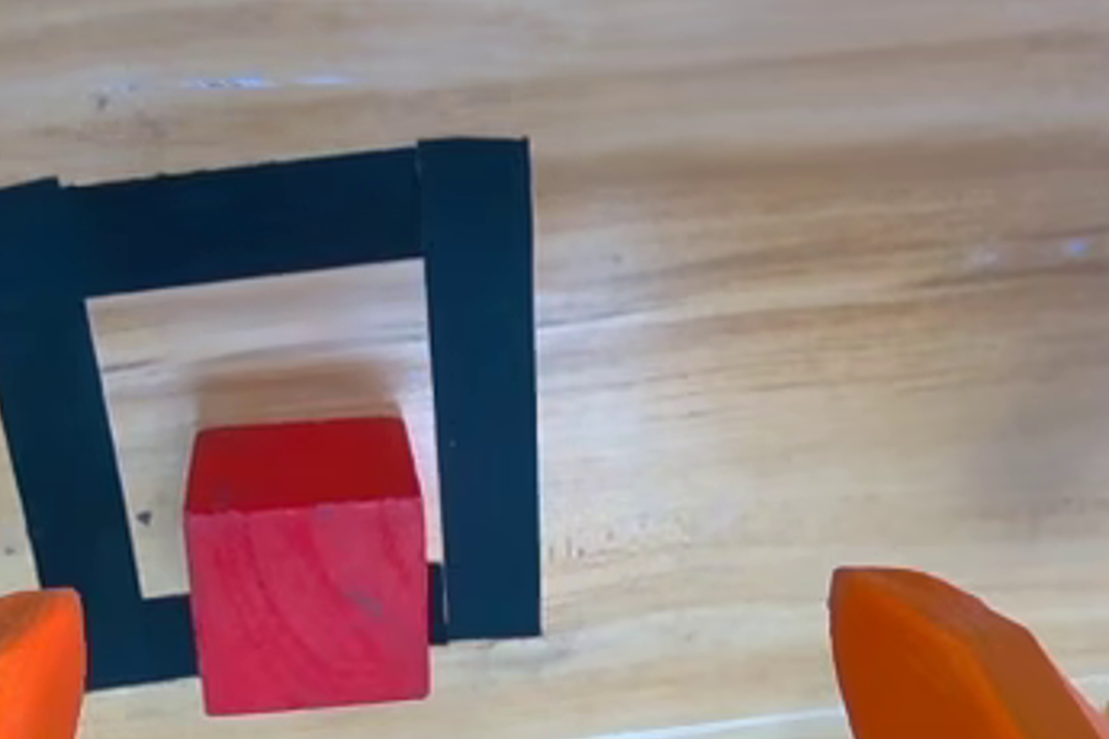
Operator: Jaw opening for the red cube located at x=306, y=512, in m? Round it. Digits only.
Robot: 0.04
